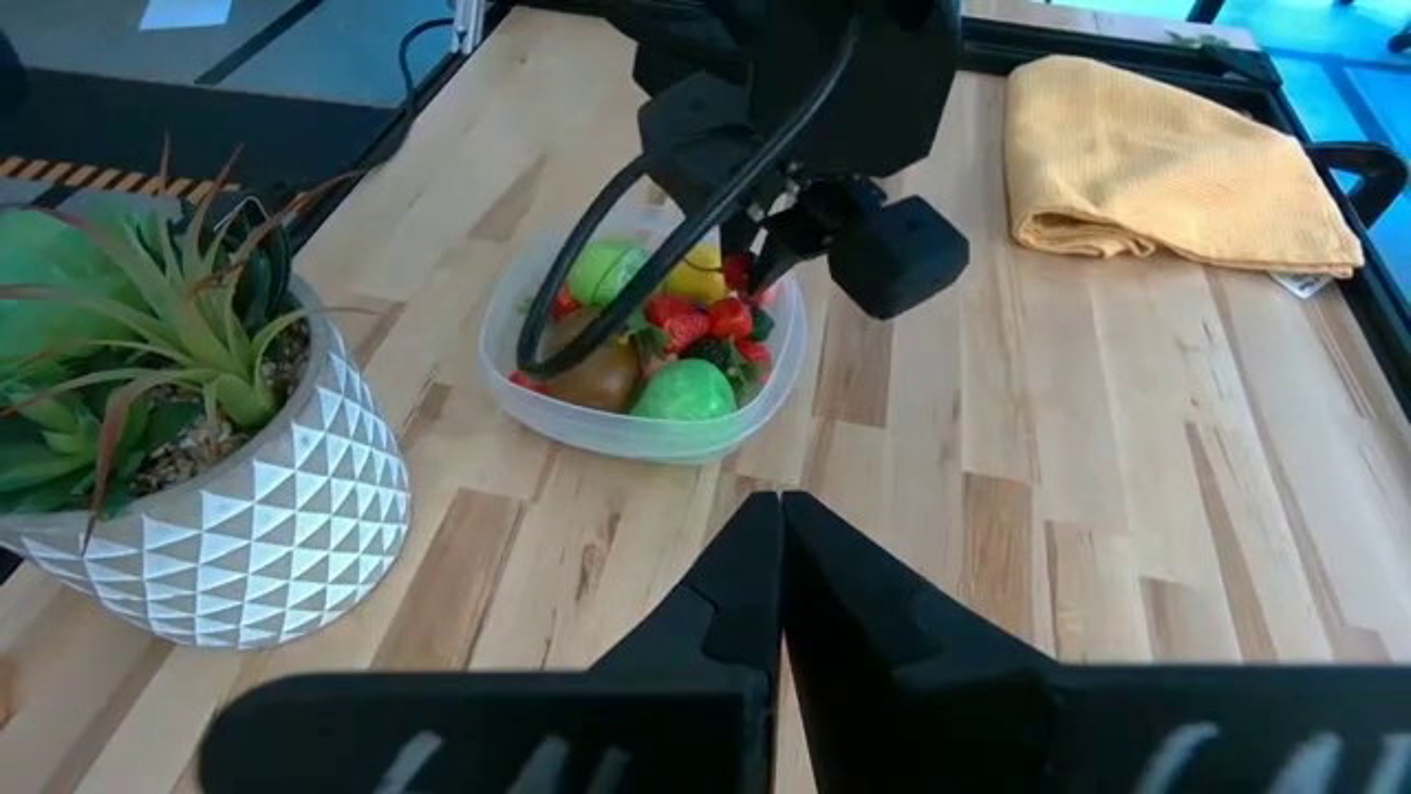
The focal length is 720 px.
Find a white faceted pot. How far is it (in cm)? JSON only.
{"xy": [243, 554], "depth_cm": 25.6}
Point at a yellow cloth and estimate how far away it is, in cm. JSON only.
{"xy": [1143, 168], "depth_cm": 52.4}
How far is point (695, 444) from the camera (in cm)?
36.4
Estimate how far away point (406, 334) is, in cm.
43.4
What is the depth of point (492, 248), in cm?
48.6
